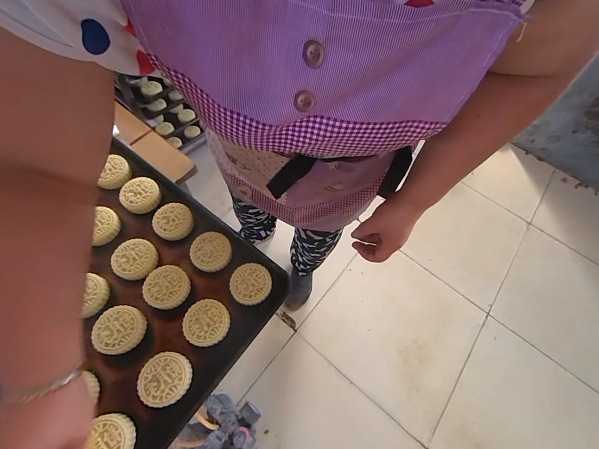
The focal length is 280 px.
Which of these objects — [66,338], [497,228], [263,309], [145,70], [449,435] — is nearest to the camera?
[145,70]

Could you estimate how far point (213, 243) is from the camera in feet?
1.667

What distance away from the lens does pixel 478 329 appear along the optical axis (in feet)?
3.868

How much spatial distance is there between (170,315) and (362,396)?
875mm

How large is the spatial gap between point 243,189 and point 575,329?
157.1cm

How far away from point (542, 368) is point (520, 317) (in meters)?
0.198

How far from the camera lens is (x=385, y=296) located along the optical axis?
1.223 meters

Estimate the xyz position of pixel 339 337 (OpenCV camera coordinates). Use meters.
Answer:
(0.161, 0.461, 1.135)

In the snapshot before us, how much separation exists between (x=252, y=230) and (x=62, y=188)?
0.870 metres

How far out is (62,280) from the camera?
255mm

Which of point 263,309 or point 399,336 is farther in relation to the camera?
point 399,336

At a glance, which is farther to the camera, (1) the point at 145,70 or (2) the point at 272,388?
(2) the point at 272,388

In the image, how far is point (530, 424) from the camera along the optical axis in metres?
1.029

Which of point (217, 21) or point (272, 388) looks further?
point (272, 388)

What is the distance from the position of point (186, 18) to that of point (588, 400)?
5.567 ft

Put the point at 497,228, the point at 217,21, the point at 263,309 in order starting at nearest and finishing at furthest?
1. the point at 217,21
2. the point at 263,309
3. the point at 497,228

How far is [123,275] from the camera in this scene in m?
0.481

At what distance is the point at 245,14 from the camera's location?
7.00 inches

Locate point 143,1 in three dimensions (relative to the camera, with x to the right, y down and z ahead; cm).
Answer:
(-9.7, -13.9, 17.4)

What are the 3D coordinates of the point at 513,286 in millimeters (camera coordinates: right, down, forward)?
(997, 288, 1297)

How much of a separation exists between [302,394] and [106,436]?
0.783 m

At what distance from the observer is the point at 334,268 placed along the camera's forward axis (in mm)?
1238

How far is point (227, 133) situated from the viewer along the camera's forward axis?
26.3 cm
